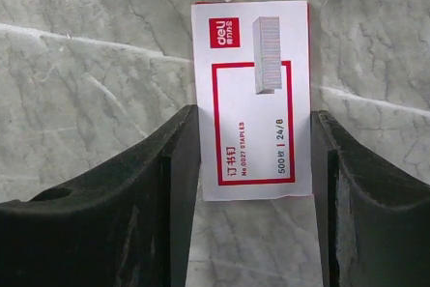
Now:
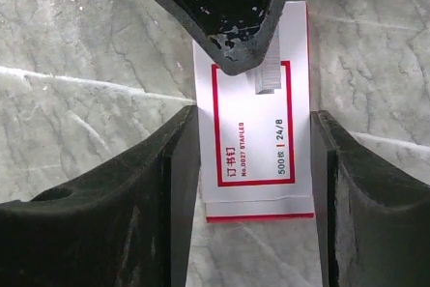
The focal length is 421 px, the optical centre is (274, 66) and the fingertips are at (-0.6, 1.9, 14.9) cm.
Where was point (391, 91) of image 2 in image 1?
[410, 59]
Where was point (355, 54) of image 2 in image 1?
[375, 21]
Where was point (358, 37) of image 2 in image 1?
[379, 4]
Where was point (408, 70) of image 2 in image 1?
[427, 38]
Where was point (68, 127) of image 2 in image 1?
[84, 89]
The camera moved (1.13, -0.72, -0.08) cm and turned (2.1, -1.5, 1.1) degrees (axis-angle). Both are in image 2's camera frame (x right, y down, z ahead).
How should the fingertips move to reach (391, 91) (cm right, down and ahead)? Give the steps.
In image 1: (410, 59)
Lens distortion: small
Without the rotation = (410, 59) rotated by (-2.1, 1.5, -1.1) degrees = (422, 72)
Shift in x = 422 - 391 = 31 px
Pixels from centre = 422 - 274 = 148 px
Depth = (focal length * move right - pixels from centre * move ahead) / shift = (421 * 1.13 - 148 * (-0.08)) / 31 = (475.73 - (-11.84)) / 31 = 487.57 / 31 = 15.7 cm
Right of the camera = (x - centre x) * depth / focal length = (391 - 274) * 15.7 / 421 = 4.4 cm
Down from the camera = (y - centre y) * depth / focal length = (91 - 66) * 15.7 / 421 = 0.9 cm
From the fingertips = (right, down, depth) - fingertips = (4.4, 0.9, 15.7) - (-0.6, 1.9, 14.9) = (5.0, -1.0, 0.8) cm
Between the fingers? maybe
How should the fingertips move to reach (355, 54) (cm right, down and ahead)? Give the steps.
In image 1: (375, 21)
Lens distortion: small
Without the rotation = (375, 21) rotated by (-2.1, 1.5, -1.1) degrees = (386, 34)
Shift in x = 386 - 355 = 31 px
Pixels from centre = 386 - 274 = 112 px
Depth = (focal length * move right - pixels from centre * move ahead) / shift = (421 * 1.13 - 112 * (-0.08)) / 31 = (475.73 - (-8.96)) / 31 = 484.69 / 31 = 15.6 cm
Right of the camera = (x - centre x) * depth / focal length = (355 - 274) * 15.6 / 421 = 3.0 cm
Down from the camera = (y - centre y) * depth / focal length = (54 - 66) * 15.6 / 421 = -0.4 cm
From the fingertips = (right, down, depth) - fingertips = (3.0, -0.4, 15.6) - (-0.6, 1.9, 14.9) = (3.6, -2.3, 0.7) cm
Between the fingers? no
